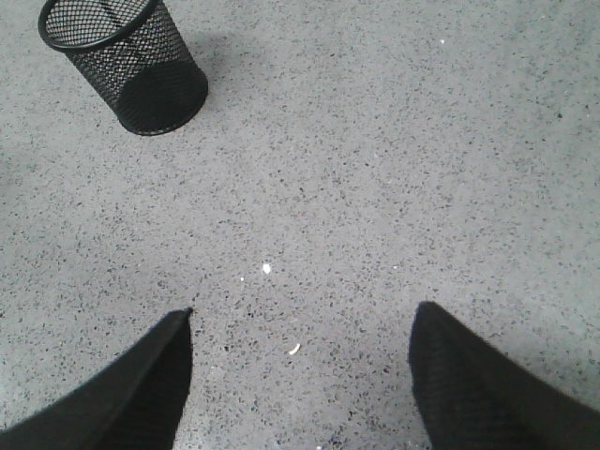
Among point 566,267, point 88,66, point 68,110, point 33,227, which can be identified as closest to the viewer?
point 566,267

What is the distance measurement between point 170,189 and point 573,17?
1.097ft

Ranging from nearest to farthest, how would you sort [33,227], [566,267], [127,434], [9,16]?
[127,434], [566,267], [33,227], [9,16]

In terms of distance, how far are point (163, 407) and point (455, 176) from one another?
0.261 metres

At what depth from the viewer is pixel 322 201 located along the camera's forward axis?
32.0 centimetres

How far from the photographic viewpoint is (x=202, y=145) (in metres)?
0.365

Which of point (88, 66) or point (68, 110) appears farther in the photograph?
point (68, 110)

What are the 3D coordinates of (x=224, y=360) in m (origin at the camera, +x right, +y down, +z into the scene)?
(-0.048, 0.088, 0.279)

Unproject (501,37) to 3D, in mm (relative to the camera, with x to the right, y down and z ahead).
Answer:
(152, -137, 358)

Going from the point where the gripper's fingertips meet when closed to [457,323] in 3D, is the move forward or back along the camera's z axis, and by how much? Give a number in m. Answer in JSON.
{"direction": "back", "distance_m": 0.017}

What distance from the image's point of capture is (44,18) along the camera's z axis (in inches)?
12.52

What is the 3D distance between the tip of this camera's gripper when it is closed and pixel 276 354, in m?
0.167

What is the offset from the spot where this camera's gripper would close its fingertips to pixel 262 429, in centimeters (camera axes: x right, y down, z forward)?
(-2.4, 8.7, 14.0)

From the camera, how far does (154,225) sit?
1.104 ft

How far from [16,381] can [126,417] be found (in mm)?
286

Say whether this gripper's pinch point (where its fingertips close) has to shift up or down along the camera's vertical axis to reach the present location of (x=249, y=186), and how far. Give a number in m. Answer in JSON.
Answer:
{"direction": "up", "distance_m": 0.053}

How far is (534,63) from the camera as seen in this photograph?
0.340 meters

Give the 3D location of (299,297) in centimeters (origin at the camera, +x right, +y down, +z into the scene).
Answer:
(-0.3, 5.2, 28.9)

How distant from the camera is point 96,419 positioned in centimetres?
6.9

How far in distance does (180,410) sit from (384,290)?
19.5 centimetres

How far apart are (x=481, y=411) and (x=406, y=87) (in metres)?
0.310

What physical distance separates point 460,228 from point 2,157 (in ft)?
1.255

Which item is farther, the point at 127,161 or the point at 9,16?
the point at 9,16

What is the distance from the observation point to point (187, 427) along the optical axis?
26.5 centimetres

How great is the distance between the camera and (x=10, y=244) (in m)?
0.355

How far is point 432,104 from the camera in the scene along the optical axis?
0.340 meters
